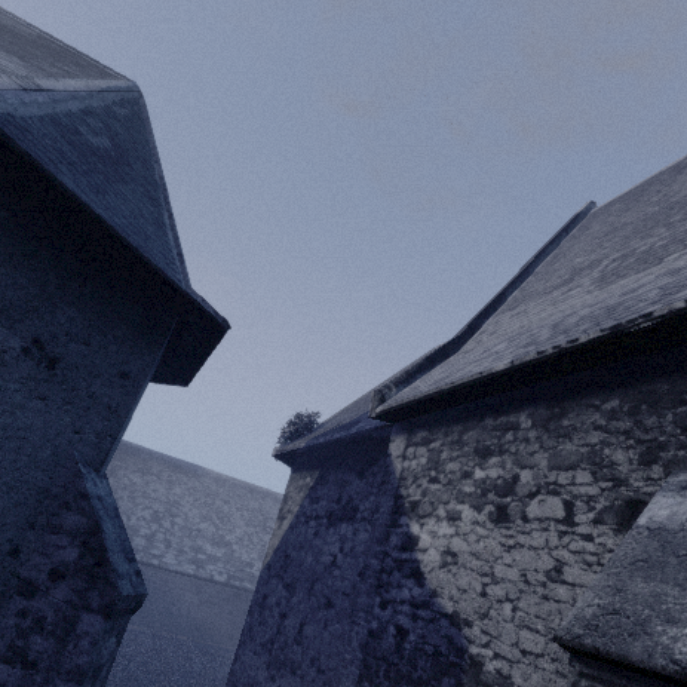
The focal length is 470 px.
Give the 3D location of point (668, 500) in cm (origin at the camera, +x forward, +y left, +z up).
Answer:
(301, -204, -98)

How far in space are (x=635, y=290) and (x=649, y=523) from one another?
7.82 ft

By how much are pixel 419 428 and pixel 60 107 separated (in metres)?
6.13

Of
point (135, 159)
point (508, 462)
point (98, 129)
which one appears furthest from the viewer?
point (135, 159)

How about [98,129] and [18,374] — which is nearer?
[18,374]

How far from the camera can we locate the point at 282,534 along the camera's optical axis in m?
11.2

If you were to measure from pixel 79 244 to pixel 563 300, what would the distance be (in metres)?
6.04

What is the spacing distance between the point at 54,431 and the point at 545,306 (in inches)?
249

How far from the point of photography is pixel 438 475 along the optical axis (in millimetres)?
5696

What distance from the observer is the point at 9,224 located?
15.3 ft

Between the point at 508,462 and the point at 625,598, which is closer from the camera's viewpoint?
the point at 625,598

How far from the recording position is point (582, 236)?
904 centimetres

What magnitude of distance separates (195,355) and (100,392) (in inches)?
90.8

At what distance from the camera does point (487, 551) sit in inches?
179

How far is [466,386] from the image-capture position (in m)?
5.22

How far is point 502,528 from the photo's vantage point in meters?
4.49

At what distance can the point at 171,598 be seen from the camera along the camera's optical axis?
89.4 ft

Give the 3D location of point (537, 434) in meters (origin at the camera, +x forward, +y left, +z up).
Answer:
(4.54, -1.85, -0.85)

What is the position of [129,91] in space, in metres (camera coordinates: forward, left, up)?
(8.37, 3.86, 4.58)

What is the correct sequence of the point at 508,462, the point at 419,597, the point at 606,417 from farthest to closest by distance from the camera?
the point at 419,597
the point at 508,462
the point at 606,417

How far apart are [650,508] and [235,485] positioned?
35816 mm

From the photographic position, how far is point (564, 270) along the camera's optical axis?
770cm
